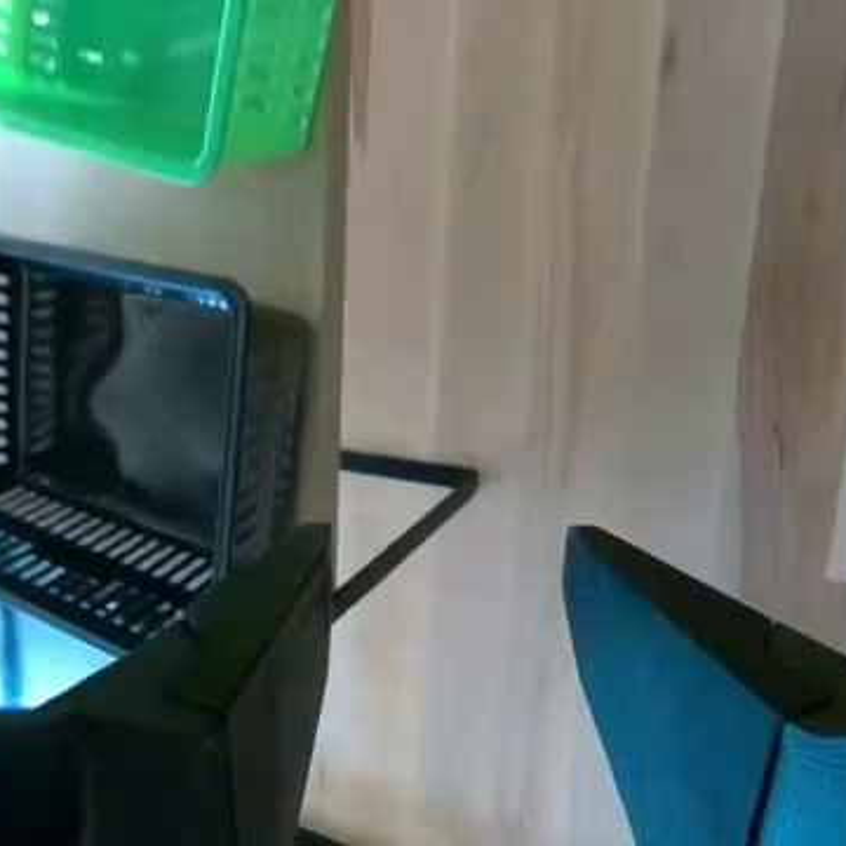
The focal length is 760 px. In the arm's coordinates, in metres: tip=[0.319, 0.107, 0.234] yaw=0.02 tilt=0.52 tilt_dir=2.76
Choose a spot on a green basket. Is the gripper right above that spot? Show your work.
Green basket: at (165, 83)
Going straight down, the gripper lands at: (691, 395)
Error right in the picture ~ -0.140 m
Error up in the picture ~ 0.108 m
Picture right, in the arm's axes = (cos(yaw), sin(yaw)) = (cos(0.02), sin(0.02)) = (1.000, 0.020)
Picture up, in the arm's axes = (-sin(yaw), cos(yaw)) = (-0.020, 1.000)
Move = error right * picture right + error up * picture up = -0.140 * (1.000, 0.020) + 0.108 * (-0.020, 1.000) = (-0.142, 0.105) m
Goal = tip + move = (0.319, 0.107) + (-0.142, 0.105) = (0.177, 0.212) m
Distance to move = sqrt((-0.142)**2 + 0.105**2) = 0.177 m
Lined up (within 0.02 m)? 0.177 >= 0.02, so no
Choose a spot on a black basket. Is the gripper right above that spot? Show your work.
Black basket: at (88, 377)
Going straight down, the gripper lands at: (691, 395)
Error right in the picture ~ -0.194 m
Error up in the picture ~ 0.014 m
Picture right, in the arm's axes = (cos(yaw), sin(yaw)) = (cos(0.02), sin(0.02)) = (1.000, 0.020)
Picture up, in the arm's axes = (-sin(yaw), cos(yaw)) = (-0.020, 1.000)
Move = error right * picture right + error up * picture up = -0.194 * (1.000, 0.020) + 0.014 * (-0.020, 1.000) = (-0.194, 0.010) m
Goal = tip + move = (0.319, 0.107) + (-0.194, 0.010) = (0.125, 0.117) m
Distance to move = sqrt((-0.194)**2 + 0.010**2) = 0.194 m
Lined up (within 0.02 m)? 0.194 >= 0.02, so no
